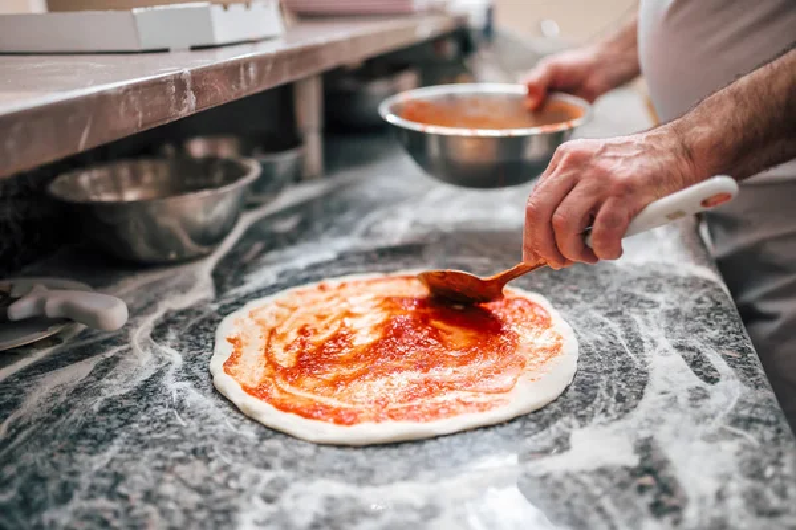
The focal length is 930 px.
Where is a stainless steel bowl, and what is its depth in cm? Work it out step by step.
Location: (157, 206)
Edge pixels: (51, 195), (242, 200)
Apparent size = sqrt((242 - 51)^2 + (200 - 195)^2) = 191 px
Real size ≈ 19.9 cm
Depth = focal length * real size / apparent size = 930 * 19.9 / 191 = 96.9 cm
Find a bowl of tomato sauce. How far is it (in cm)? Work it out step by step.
Location: (483, 131)
Edge pixels: (393, 129), (587, 121)
Apparent size = sqrt((587 - 393)^2 + (129 - 121)^2) = 194 px
Real size ≈ 22.8 cm
Depth = focal length * real size / apparent size = 930 * 22.8 / 194 = 109.3 cm
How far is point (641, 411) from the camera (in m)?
0.74
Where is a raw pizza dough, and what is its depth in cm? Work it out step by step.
Location: (388, 362)
Edge pixels: (210, 365), (576, 359)
Apparent size = sqrt((576 - 210)^2 + (365 - 359)^2) = 366 px
Real size ≈ 32.0 cm
Depth = focal length * real size / apparent size = 930 * 32.0 / 366 = 81.3 cm
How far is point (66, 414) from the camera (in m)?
0.75
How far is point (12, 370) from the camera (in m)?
0.81
